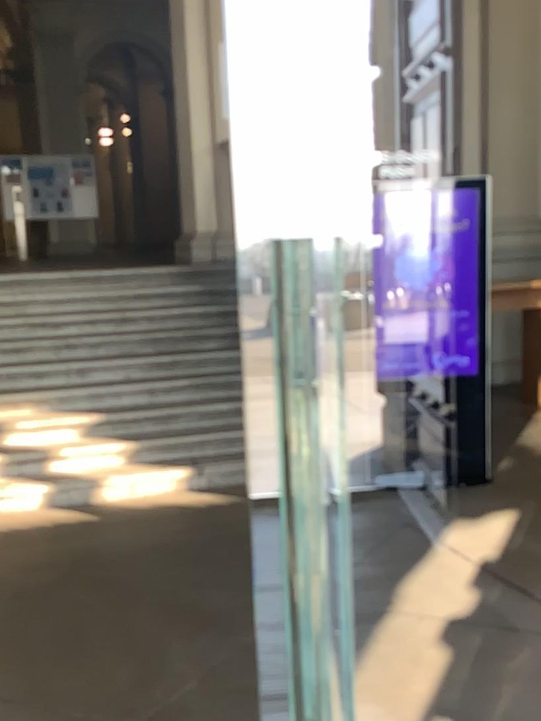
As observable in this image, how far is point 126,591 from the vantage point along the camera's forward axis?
4516 millimetres

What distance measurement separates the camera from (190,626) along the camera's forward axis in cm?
409

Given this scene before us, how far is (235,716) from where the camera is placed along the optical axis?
3.29 meters

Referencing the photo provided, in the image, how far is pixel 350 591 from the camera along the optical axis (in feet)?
14.6

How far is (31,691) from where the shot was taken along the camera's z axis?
3545mm

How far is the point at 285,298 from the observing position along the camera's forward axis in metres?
1.83
